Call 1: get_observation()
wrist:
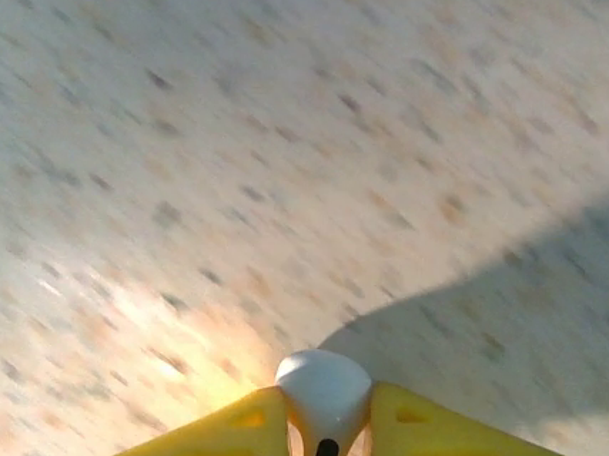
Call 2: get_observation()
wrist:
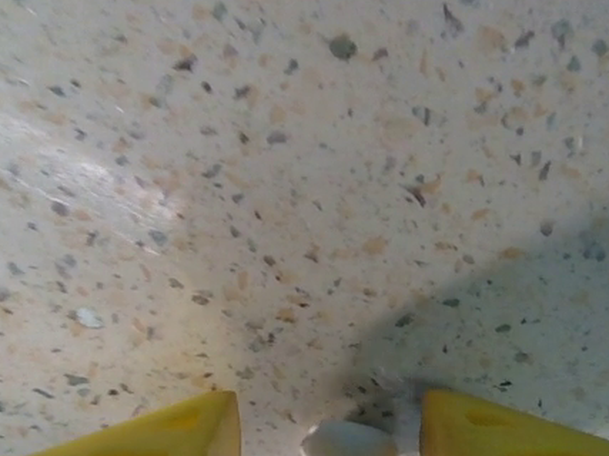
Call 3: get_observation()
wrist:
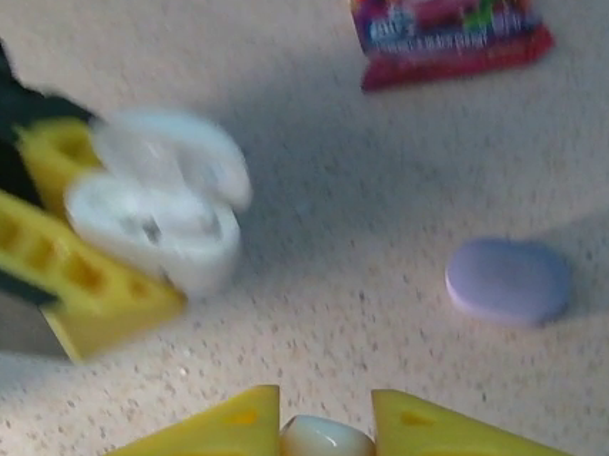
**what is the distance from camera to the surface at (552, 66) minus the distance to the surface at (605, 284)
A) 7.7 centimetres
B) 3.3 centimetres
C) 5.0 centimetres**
A

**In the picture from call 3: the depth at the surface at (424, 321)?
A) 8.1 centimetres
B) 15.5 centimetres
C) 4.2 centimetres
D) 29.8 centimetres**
D

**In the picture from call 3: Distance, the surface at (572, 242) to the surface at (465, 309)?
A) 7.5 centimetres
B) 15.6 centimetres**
A

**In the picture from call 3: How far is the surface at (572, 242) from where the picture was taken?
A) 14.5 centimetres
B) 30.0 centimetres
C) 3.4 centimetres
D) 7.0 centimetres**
B

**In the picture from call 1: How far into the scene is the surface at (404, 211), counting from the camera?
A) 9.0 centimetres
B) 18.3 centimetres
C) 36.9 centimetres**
A

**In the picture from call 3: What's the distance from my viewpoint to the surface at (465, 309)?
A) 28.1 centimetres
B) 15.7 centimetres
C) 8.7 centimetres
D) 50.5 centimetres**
A

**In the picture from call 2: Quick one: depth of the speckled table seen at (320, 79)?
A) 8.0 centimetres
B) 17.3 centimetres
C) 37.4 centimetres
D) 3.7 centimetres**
A

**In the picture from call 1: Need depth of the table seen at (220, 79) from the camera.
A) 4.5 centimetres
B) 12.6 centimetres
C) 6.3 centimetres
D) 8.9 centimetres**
D

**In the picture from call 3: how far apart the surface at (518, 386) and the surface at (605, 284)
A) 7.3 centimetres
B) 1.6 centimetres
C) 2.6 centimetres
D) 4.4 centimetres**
A

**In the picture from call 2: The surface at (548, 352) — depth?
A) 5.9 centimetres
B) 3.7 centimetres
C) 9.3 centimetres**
C

